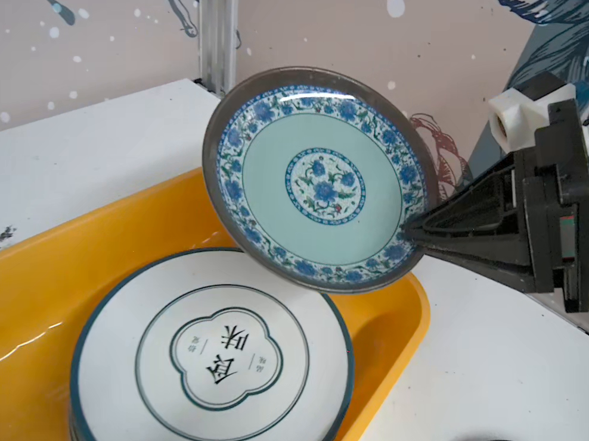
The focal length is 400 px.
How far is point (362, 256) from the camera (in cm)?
25.1
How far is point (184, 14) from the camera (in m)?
0.574
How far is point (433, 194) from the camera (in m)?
0.277
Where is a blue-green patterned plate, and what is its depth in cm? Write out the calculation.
Location: (316, 159)
Opposite edges: (206, 131), (412, 217)
Apparent span = sqrt((412 - 206)^2 + (217 - 131)^2) = 223 px
Actual span: about 13.8 cm
Distance = focal length * actual span / apparent span = 400 * 13.8 / 223 = 24.8 cm
